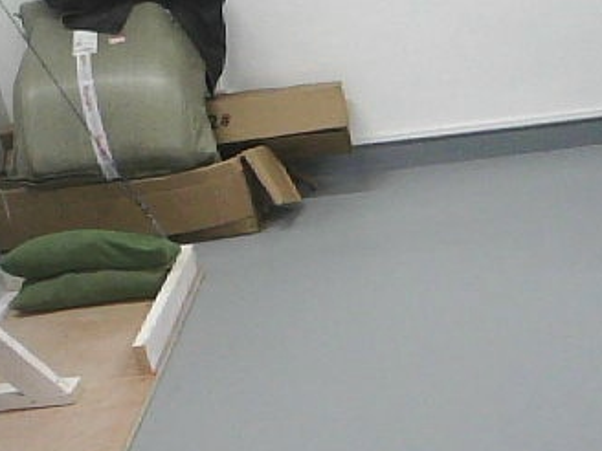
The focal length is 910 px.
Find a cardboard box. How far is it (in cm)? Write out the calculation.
Position in the image: (300, 121)
Edges: (275, 89), (283, 159)
Span in pixels = sqrt((283 - 275)^2 + (159 - 89)^2) = 70 px
Actual span: about 23.0 cm
Distance = focal length * actual span / span in pixels = 910 * 23.0 / 70 = 299.0 cm
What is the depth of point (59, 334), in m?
2.412
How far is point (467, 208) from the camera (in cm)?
297.1
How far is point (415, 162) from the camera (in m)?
3.436
